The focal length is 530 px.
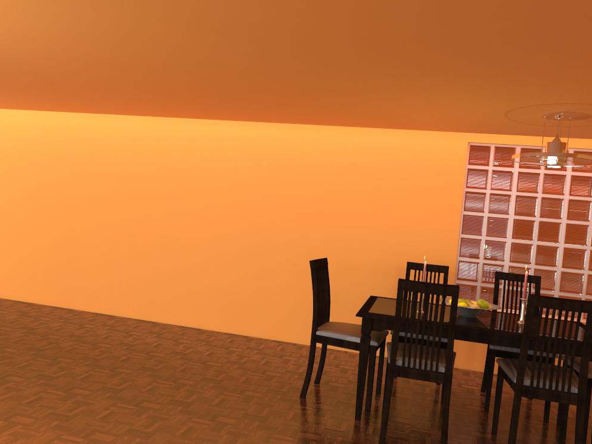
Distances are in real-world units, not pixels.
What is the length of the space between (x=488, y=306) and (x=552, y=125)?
1143 mm

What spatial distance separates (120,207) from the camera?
4720 millimetres

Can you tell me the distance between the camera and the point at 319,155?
4291 mm

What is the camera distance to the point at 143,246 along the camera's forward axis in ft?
15.3

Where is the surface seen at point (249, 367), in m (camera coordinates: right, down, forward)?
(-0.31, 0.98, 3.56)

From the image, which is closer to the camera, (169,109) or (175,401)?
(175,401)

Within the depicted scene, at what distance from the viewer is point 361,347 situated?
2798 millimetres

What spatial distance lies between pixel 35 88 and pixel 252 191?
1760 mm

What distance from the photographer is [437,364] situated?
2.51 m

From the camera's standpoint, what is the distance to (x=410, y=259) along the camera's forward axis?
4.12 metres

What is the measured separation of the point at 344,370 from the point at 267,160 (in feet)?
5.85

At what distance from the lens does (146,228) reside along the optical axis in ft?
15.3

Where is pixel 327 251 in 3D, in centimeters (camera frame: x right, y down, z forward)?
(25, 23, 428)

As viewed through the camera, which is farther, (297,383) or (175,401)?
(297,383)

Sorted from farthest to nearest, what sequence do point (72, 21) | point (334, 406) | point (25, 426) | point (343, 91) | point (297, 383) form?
point (297, 383) → point (334, 406) → point (343, 91) → point (25, 426) → point (72, 21)

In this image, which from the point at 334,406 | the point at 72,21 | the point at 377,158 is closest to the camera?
the point at 72,21

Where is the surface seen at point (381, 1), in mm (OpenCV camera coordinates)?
(253, -653, 1573)

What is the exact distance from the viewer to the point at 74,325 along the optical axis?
4261mm

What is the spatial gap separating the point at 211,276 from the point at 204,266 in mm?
104

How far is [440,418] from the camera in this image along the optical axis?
9.68 ft

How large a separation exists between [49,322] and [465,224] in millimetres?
3370

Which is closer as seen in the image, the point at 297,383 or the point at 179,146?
the point at 297,383

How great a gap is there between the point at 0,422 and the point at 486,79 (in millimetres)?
2641
